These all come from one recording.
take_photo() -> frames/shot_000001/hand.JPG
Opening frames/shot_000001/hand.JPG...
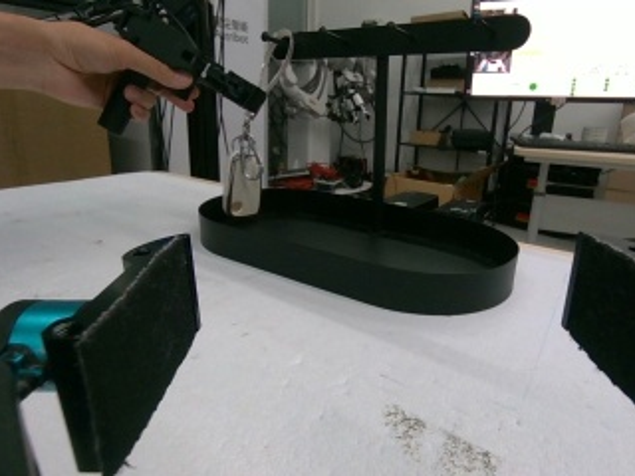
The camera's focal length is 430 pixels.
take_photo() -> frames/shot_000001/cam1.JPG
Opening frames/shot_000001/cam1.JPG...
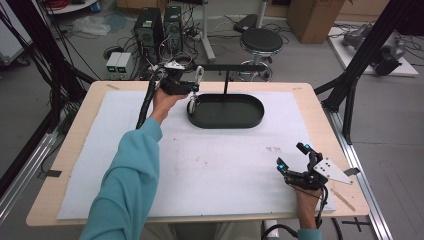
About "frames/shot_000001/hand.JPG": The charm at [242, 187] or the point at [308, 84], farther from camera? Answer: The point at [308, 84]
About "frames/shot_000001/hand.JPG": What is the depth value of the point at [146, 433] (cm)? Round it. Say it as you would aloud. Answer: Eighteen centimetres
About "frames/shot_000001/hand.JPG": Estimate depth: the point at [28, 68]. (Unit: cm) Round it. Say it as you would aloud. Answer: Thirty-five centimetres
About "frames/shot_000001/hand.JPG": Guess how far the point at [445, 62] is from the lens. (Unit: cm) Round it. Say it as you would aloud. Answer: Two hundred ninety-six centimetres
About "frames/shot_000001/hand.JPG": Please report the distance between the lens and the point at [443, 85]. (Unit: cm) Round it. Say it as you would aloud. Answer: Two hundred ninety-seven centimetres
